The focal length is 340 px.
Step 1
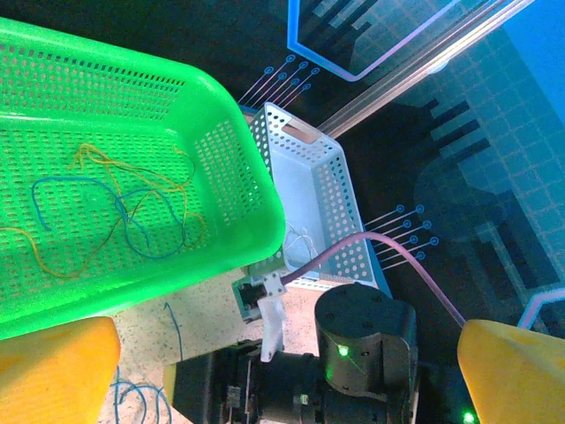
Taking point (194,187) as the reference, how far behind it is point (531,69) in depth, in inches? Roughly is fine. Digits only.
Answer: 5
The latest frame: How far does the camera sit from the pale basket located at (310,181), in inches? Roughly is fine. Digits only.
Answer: 28
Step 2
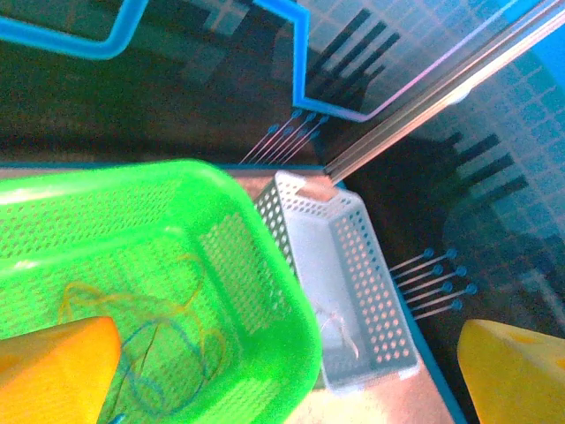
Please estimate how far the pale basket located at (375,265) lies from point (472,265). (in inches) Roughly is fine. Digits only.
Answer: 8
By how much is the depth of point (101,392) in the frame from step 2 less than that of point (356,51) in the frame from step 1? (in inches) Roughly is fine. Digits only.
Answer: 22
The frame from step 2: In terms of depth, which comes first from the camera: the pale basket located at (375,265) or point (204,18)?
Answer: point (204,18)
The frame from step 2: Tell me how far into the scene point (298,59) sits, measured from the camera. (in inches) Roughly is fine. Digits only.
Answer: 16
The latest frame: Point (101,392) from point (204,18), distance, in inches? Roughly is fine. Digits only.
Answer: 12
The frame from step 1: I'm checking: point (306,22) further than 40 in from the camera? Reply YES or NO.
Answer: NO
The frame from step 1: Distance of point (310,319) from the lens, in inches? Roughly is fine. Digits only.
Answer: 21
